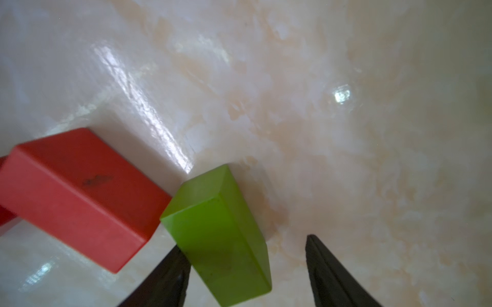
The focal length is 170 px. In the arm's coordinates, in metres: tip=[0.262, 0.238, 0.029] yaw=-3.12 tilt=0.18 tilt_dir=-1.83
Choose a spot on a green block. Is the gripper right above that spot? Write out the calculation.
Green block: at (212, 229)
Where the gripper would land: (248, 246)
Error right in the picture: about -0.017 m
Error up in the picture: about 0.021 m
Picture right, in the arm's axes = (cos(yaw), sin(yaw)) = (cos(-3.12), sin(-3.12)) = (-1.000, -0.022)
Picture up, in the arm's axes = (-sin(yaw), cos(yaw)) = (0.022, -1.000)
Move = error right * picture right + error up * picture up = -0.017 * (-1.000, -0.022) + 0.021 * (0.022, -1.000) = (0.017, -0.021) m
Target = tip + move = (0.262, 0.238) + (0.017, -0.021) = (0.279, 0.217) m
Distance to move = sqrt(0.017^2 + (-0.021)^2) = 0.027 m
Lined up (within 0.02 m)? 0.027 >= 0.02, so no
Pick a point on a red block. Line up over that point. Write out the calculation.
Red block: at (80, 194)
Where the gripper would land: (248, 246)
Error right in the picture: about -0.072 m
Error up in the picture: about 0.038 m
Picture right, in the arm's axes = (cos(yaw), sin(yaw)) = (cos(-3.12), sin(-3.12)) = (-1.000, -0.022)
Picture up, in the arm's axes = (-sin(yaw), cos(yaw)) = (0.022, -1.000)
Move = error right * picture right + error up * picture up = -0.072 * (-1.000, -0.022) + 0.038 * (0.022, -1.000) = (0.073, -0.036) m
Target = tip + move = (0.262, 0.238) + (0.073, -0.036) = (0.335, 0.202) m
Distance to move = sqrt(0.073^2 + (-0.036)^2) = 0.081 m
Lined up to begin with (within 0.02 m)? 0.081 >= 0.02, so no
